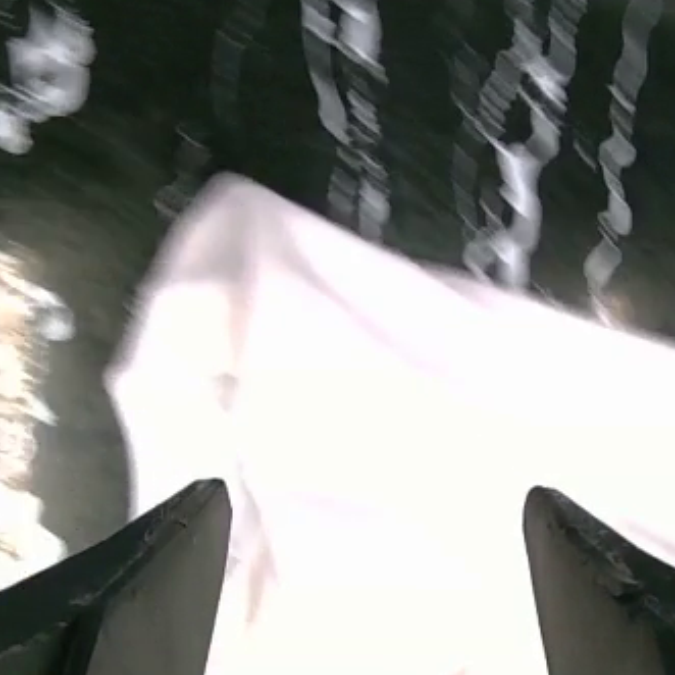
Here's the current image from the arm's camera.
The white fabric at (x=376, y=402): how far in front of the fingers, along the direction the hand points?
9.8 cm from the fingertips.
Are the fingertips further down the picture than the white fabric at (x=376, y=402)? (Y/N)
Y.
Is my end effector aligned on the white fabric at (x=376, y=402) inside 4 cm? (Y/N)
N
